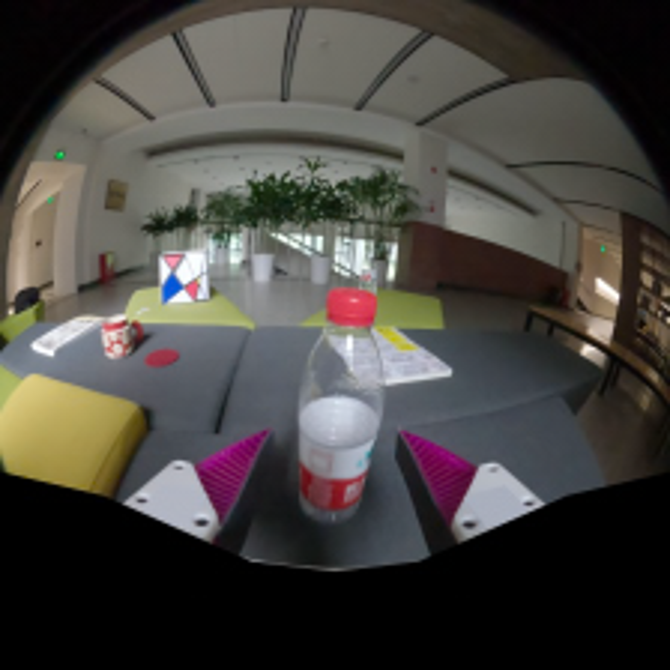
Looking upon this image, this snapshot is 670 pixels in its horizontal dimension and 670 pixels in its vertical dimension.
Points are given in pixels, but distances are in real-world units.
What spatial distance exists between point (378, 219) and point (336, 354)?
4.39 meters

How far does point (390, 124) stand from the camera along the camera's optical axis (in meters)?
3.43

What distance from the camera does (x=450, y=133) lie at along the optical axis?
321.1cm

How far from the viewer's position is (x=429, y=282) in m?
4.50

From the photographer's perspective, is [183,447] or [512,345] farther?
[512,345]

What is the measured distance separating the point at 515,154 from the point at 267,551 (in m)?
5.71

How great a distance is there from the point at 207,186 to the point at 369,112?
19.081ft

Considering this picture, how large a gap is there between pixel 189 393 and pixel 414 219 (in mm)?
4477

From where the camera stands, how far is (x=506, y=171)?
154.96 inches

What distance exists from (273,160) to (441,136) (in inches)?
171.45

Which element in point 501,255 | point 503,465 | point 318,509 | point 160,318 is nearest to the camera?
point 318,509

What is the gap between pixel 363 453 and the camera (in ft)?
0.61

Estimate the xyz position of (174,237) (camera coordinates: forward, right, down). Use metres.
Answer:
(5.303, -4.007, -2.407)

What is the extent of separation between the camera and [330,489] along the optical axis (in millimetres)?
194

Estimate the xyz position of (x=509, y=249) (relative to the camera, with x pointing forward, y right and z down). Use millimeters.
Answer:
(4672, 3913, -1893)

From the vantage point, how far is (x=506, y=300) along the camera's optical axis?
4.68m

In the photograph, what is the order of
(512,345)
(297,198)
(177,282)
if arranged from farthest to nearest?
(297,198) → (177,282) → (512,345)

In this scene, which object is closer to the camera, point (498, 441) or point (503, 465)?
point (503, 465)

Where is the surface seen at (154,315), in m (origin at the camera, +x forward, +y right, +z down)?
(0.790, -0.666, -0.068)

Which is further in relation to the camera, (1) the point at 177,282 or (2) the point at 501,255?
(2) the point at 501,255

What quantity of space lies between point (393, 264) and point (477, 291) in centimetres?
191.3

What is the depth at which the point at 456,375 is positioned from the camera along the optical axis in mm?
575

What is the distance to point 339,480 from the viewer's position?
18.9 cm
